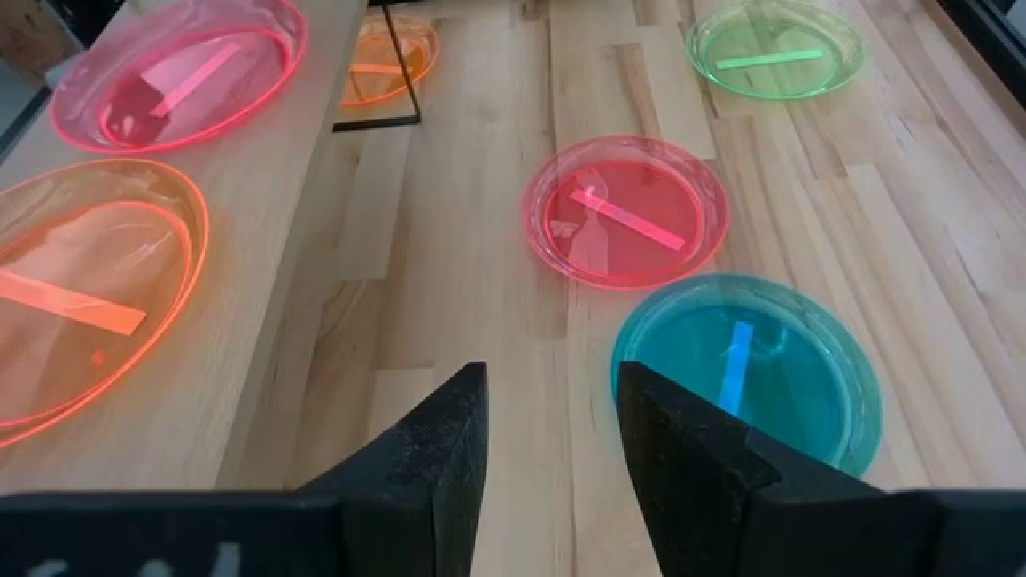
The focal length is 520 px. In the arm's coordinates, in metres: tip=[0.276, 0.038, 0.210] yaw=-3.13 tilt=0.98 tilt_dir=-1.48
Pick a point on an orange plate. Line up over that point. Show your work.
Orange plate: pixel (105, 223)
Going straight down, the gripper lands at: (575, 551)
Error right in the image: about -0.228 m
Error up in the image: about 0.132 m
Image right, in the arm's axes = (cos(yaw), sin(yaw)) = (cos(-3.13), sin(-3.13)) = (-1.000, -0.012)
Image up, in the arm's axes = (-sin(yaw), cos(yaw)) = (0.012, -1.000)
Move = error right * image right + error up * image up = -0.228 * (-1.000, -0.012) + 0.132 * (0.012, -1.000) = (0.230, -0.129) m
New position = tip + move = (0.276, 0.038) + (0.230, -0.129) = (0.506, -0.091) m
Length of the move = sqrt(0.230^2 + (-0.129)^2) = 0.264 m
Lined up already (within 0.02 m)? 0.264 >= 0.02, so no
